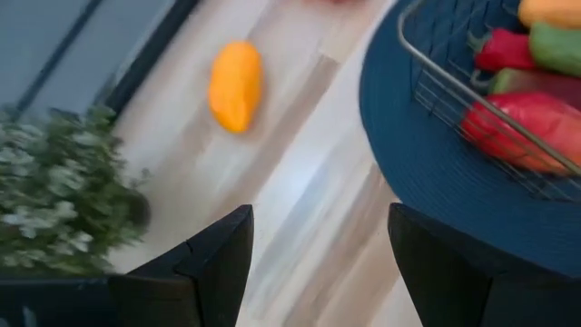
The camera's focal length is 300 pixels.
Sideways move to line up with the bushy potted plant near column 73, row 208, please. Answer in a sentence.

Compared with the fingertips, the bushy potted plant near column 73, row 208 sits off to the side by 165 mm left.

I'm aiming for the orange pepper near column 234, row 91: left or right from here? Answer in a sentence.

To center on the orange pepper near column 234, row 91, the arm must translate left.

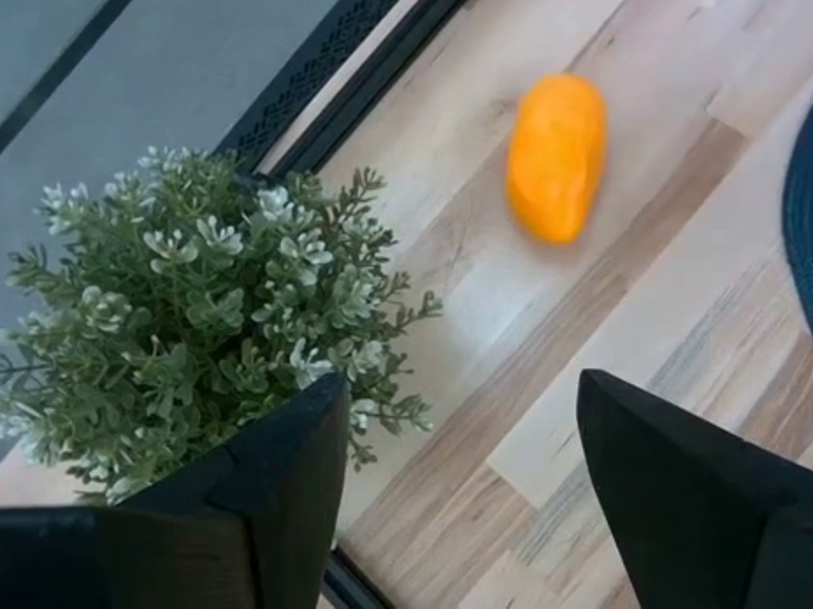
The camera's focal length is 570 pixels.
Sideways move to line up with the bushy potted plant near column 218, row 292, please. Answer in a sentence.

Compared with the fingertips, the bushy potted plant near column 218, row 292 sits off to the side by 80 mm left.

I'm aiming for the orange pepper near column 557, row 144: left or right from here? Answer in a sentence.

To center on the orange pepper near column 557, row 144, the arm must translate right.

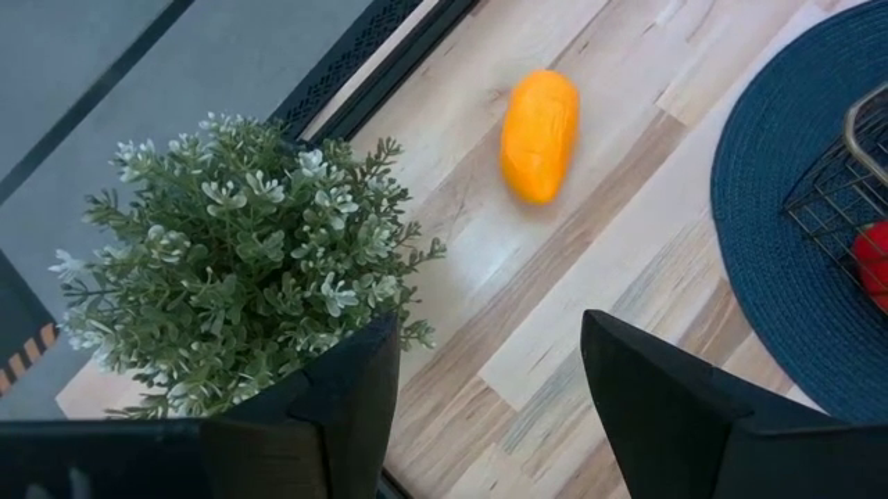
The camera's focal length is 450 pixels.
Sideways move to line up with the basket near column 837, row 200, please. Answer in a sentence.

Compared with the fingertips, the basket near column 837, row 200 sits off to the side by 290 mm right.

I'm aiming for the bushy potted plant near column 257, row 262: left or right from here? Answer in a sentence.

To center on the bushy potted plant near column 257, row 262, the arm must translate left.

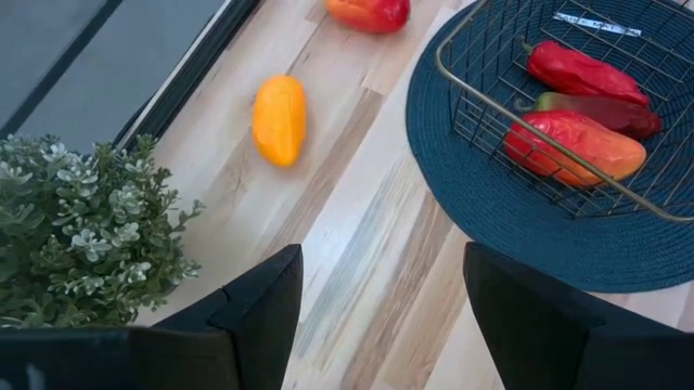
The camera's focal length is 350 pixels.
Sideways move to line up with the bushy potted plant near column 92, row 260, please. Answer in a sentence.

Compared with the fingertips, the bushy potted plant near column 92, row 260 sits off to the side by 169 mm left.

